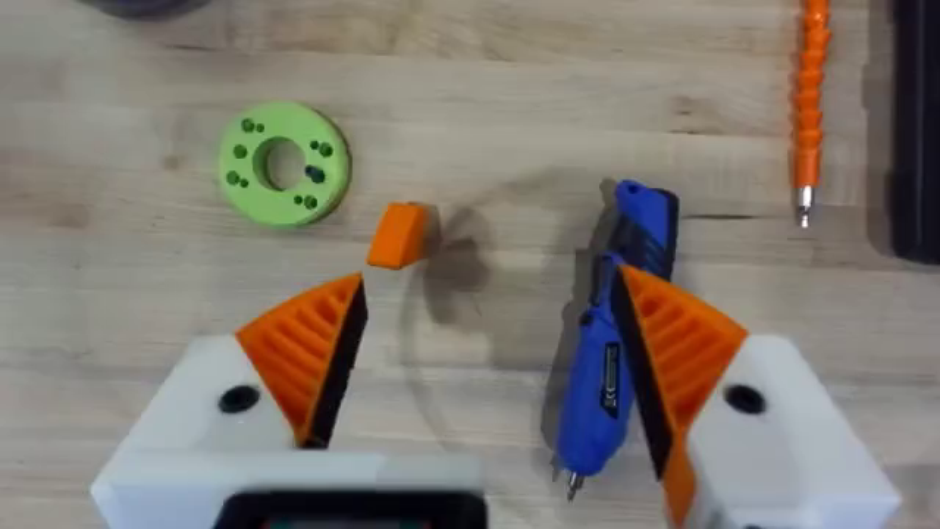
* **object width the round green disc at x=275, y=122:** 90 millimetres
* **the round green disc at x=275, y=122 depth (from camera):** 375 millimetres
